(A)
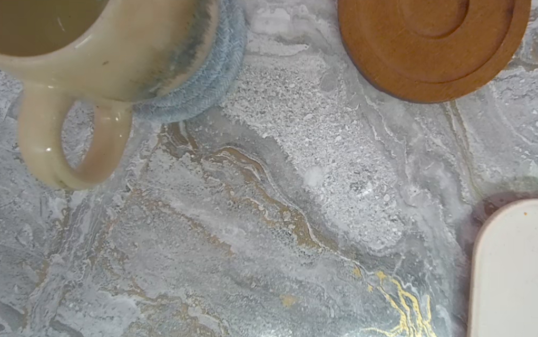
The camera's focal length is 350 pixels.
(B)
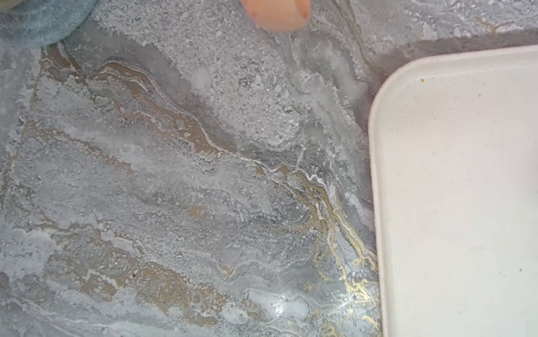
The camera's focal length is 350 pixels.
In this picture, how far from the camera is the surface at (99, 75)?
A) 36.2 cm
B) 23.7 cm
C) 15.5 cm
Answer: B
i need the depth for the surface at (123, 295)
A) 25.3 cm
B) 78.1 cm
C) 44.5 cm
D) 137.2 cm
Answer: A
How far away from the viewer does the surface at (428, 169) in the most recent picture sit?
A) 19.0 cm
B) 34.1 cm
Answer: A
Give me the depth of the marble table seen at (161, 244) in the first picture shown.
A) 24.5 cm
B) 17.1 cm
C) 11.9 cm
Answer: A
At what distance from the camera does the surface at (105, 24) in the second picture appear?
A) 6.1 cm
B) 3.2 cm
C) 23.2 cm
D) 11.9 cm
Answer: C
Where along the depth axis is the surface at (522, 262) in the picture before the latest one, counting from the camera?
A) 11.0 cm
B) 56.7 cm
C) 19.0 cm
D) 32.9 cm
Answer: C
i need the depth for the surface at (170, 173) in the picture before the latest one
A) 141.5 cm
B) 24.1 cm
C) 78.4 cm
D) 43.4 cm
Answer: B
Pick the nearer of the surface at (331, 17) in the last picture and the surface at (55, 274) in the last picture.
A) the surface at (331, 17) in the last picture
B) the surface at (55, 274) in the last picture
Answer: A
